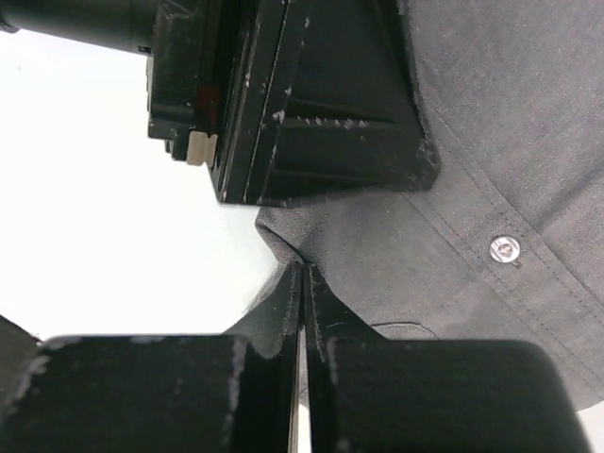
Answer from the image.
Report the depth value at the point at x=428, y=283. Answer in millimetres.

210 millimetres

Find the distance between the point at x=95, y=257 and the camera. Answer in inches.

10.0 inches

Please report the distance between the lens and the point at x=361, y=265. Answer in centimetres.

21.6 centimetres

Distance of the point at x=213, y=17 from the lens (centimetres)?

9.5 centimetres

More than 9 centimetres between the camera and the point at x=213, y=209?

yes

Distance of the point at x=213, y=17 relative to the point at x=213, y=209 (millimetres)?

147 millimetres

